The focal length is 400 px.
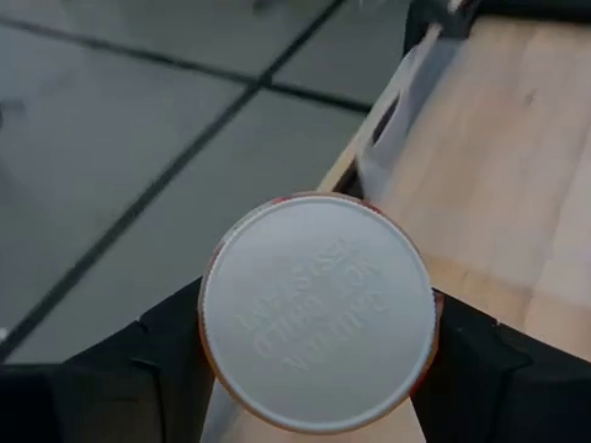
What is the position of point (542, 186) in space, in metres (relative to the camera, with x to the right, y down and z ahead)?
(0.185, -0.026, 0.307)

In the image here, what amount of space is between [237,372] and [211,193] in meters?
1.49

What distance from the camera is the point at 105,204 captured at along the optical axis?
1.57 m

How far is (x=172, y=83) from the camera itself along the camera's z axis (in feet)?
6.67

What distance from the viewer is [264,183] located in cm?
150.4

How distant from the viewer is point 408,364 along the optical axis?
0.249ft

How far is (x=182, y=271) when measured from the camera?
1.32 metres

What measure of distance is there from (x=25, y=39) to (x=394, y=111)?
128.28 inches

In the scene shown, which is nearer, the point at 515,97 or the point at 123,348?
the point at 123,348

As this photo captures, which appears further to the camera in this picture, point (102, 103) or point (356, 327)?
point (102, 103)

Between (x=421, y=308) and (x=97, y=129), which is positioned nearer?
(x=421, y=308)

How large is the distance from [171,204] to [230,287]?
1.51 m

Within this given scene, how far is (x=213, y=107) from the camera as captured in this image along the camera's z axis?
1.85 metres

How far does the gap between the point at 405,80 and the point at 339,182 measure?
3.65 inches

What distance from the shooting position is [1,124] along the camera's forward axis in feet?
6.72

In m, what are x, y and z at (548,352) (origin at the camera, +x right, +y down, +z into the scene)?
(0.041, 0.021, 0.066)

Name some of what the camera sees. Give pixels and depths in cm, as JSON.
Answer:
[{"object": "medicine bottle", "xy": [317, 311], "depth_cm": 8.0}]

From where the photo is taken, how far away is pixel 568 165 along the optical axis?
315 millimetres
